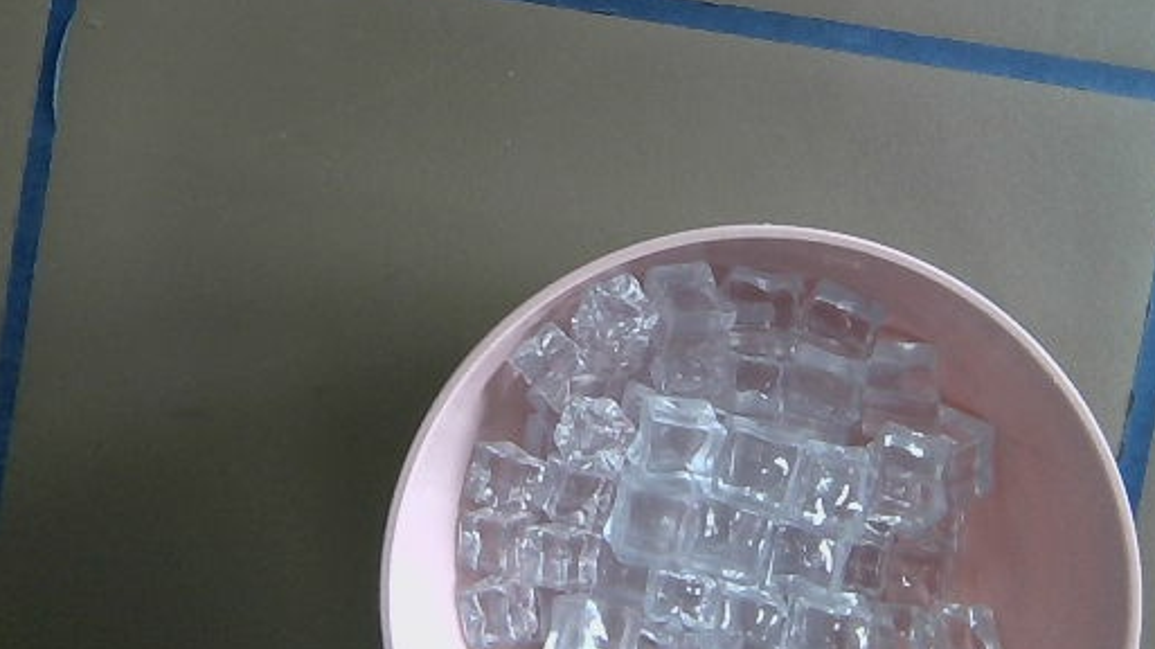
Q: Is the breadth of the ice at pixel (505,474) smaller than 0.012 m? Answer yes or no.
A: No
